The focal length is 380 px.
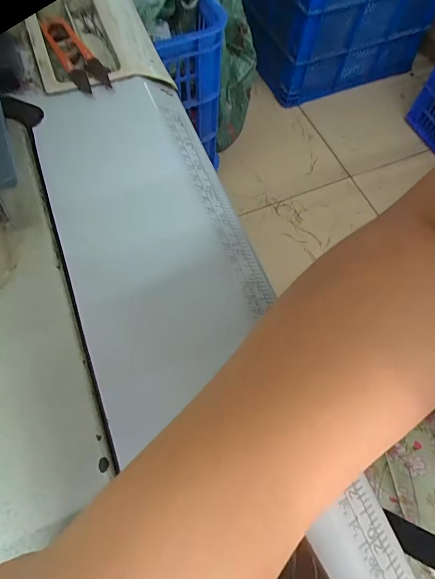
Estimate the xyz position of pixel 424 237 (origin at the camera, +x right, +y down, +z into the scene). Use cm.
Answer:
(9.6, -2.4, 17.9)

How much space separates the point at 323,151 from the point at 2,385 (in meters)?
1.150

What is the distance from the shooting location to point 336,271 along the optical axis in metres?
0.180

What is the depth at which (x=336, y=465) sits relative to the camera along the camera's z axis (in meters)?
0.140

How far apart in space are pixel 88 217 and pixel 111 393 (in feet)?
0.366

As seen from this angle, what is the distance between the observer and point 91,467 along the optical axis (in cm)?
19.4

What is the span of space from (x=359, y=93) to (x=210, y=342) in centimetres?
133.3

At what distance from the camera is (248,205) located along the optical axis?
1125mm

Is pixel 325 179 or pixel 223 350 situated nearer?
pixel 223 350

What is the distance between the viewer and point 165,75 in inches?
12.79

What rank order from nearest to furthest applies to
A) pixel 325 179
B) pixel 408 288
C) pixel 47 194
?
1. pixel 408 288
2. pixel 47 194
3. pixel 325 179

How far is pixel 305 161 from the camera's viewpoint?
1.242 meters

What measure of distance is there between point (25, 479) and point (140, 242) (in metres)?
0.139

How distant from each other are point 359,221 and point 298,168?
0.887 feet

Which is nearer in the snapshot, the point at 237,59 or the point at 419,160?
the point at 237,59

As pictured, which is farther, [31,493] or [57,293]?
[57,293]

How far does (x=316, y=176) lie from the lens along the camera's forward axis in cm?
113.2

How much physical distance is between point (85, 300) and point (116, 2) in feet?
0.945

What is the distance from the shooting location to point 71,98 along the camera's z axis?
294 millimetres

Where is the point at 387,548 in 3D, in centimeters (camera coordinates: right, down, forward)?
(8.7, 13.3, 19.7)

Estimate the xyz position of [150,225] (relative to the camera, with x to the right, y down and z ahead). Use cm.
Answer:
(-4.2, -4.0, 24.1)

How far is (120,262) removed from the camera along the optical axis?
231 mm

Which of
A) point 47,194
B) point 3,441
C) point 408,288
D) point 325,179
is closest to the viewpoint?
point 408,288
